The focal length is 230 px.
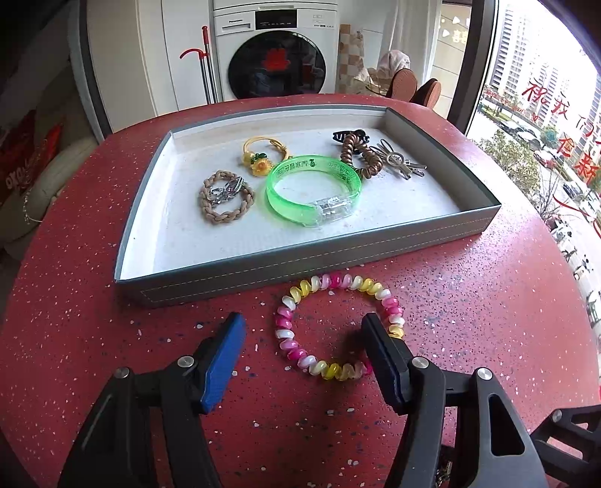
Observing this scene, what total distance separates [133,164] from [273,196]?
0.809ft

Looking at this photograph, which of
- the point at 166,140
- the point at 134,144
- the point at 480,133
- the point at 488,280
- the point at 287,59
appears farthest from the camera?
the point at 480,133

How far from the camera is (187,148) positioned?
0.766ft

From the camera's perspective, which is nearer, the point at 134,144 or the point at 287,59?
the point at 134,144

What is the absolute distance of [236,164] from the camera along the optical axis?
0.212m

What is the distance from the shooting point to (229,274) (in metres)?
0.117

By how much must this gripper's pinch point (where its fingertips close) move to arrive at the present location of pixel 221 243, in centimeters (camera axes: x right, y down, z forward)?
(-5.7, -4.4, 2.5)

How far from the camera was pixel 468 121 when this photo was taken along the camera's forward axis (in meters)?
0.725

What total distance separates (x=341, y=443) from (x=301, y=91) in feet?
4.348

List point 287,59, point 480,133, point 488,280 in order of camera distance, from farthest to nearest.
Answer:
point 480,133, point 287,59, point 488,280

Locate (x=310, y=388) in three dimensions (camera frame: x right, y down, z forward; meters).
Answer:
(0.004, 0.068, 0.106)

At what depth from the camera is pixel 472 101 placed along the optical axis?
63.8 cm

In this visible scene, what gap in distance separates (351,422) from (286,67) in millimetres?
1295

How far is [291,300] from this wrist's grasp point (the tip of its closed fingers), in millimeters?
12

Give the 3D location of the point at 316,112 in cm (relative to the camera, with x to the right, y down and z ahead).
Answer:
(1.7, -18.1, 24.9)

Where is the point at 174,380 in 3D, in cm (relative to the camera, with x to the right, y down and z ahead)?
(-4.4, 4.2, 6.3)

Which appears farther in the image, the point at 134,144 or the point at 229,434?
the point at 134,144

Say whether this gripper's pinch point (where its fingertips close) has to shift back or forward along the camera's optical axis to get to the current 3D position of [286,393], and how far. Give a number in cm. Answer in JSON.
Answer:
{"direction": "back", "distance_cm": 2.6}

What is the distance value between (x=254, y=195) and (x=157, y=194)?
0.094 metres

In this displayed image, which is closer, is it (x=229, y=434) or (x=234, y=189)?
(x=229, y=434)

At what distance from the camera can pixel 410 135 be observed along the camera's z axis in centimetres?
23.9

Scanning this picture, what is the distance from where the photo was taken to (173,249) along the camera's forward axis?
0.153m

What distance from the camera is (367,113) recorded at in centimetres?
26.2

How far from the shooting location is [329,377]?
108 mm

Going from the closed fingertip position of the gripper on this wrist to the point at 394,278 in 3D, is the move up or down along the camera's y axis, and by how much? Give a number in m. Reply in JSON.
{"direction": "up", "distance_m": 0.020}

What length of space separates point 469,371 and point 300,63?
129.2cm

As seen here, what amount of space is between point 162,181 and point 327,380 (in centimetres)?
21.9
